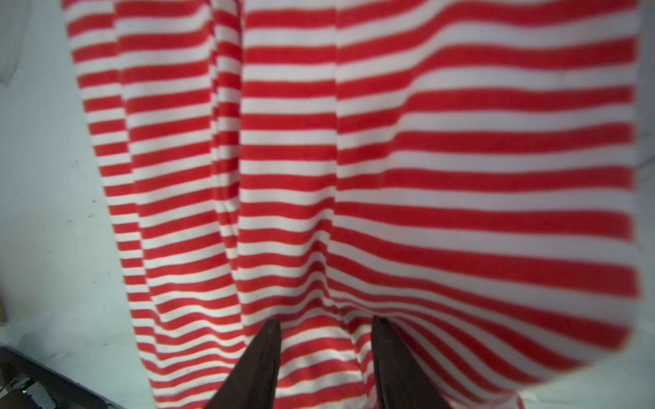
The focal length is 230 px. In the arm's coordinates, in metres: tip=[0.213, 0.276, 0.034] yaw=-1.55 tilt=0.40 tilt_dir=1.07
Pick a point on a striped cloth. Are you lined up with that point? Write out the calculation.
Striped cloth: at (353, 159)
Where the gripper would land: (326, 316)
Error right in the image ≈ 0.011 m
Error up in the image ≈ 0.065 m
Image right, in the arm's axes = (cos(yaw), sin(yaw)) = (cos(-1.55), sin(-1.55)) = (0.021, -1.000)
Image up, in the arm's axes = (-sin(yaw), cos(yaw)) = (1.000, 0.021)
Move = error right * image right + error up * image up = 0.011 * (0.021, -1.000) + 0.065 * (1.000, 0.021) = (0.065, -0.010) m
New position = tip + move = (0.213, 0.276) + (0.065, -0.010) = (0.278, 0.266) m
Distance to move = sqrt(0.065^2 + (-0.010)^2) = 0.066 m
Lined up (within 0.02 m)? 0.066 >= 0.02, so no
